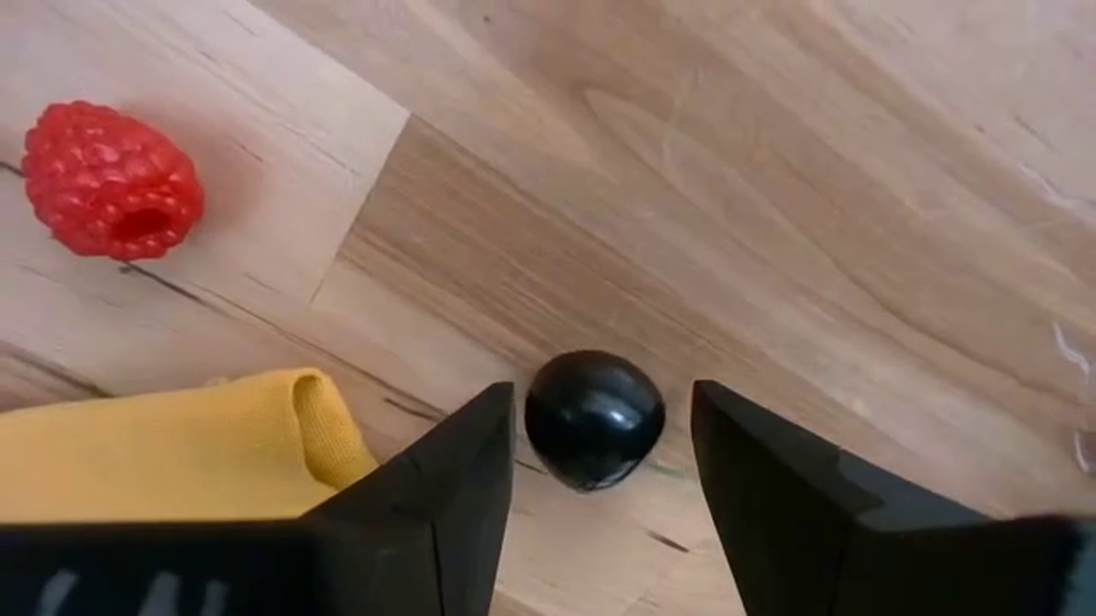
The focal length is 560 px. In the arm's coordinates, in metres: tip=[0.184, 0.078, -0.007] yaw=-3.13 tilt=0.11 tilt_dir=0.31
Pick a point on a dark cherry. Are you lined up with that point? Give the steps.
Dark cherry: at (595, 409)
Going straight down, the gripper lands at: (611, 405)
Offset right in the image ≈ -0.003 m
Offset up in the image ≈ 0.002 m
Image right, in the arm's axes = (cos(yaw), sin(yaw)) = (cos(-3.13), sin(-3.13)) = (-1.000, -0.012)
Image up, in the arm's axes = (-sin(yaw), cos(yaw)) = (0.012, -1.000)
Move = offset right × image right + offset up × image up = -0.003 × (-1.000, -0.012) + 0.002 × (0.012, -1.000) = (0.003, -0.002) m
New position = tip + move = (0.184, 0.078) + (0.003, -0.002) = (0.187, 0.076) m
Length of the move = √(0.003² + (-0.002)²) = 0.004 m
Lined up (within 0.02 m)? 0.004 < 0.02, so yes
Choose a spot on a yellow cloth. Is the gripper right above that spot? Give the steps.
Yellow cloth: at (242, 450)
Going straight down, the gripper lands at: (611, 405)
Offset right in the image ≈ -0.069 m
Offset up in the image ≈ -0.006 m
Image right, in the arm's axes = (cos(yaw), sin(yaw)) = (cos(-3.13), sin(-3.13)) = (-1.000, -0.012)
Image up, in the arm's axes = (-sin(yaw), cos(yaw)) = (0.012, -1.000)
Move = offset right × image right + offset up × image up = -0.069 × (-1.000, -0.012) + (-0.006) × (0.012, -1.000) = (0.069, 0.007) m
New position = tip + move = (0.184, 0.078) + (0.069, 0.007) = (0.253, 0.085) m
Length of the move = √(0.069² + 0.007²) = 0.069 m
Lined up (within 0.02 m)? 0.069 ≥ 0.02, so no
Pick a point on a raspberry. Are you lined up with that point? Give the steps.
Raspberry: at (115, 197)
Going straight down, the gripper lands at: (611, 405)
Offset right in the image ≈ -0.078 m
Offset up in the image ≈ 0.042 m
Image right, in the arm's axes = (cos(yaw), sin(yaw)) = (cos(-3.13), sin(-3.13)) = (-1.000, -0.012)
Image up, in the arm's axes = (-sin(yaw), cos(yaw)) = (0.012, -1.000)
Move = offset right × image right + offset up × image up = -0.078 × (-1.000, -0.012) + 0.042 × (0.012, -1.000) = (0.079, -0.041) m
New position = tip + move = (0.184, 0.078) + (0.079, -0.041) = (0.263, 0.037) m
Length of the move = √(0.079² + (-0.041)²) = 0.089 m
Lined up (within 0.02 m)? 0.089 ≥ 0.02, so no
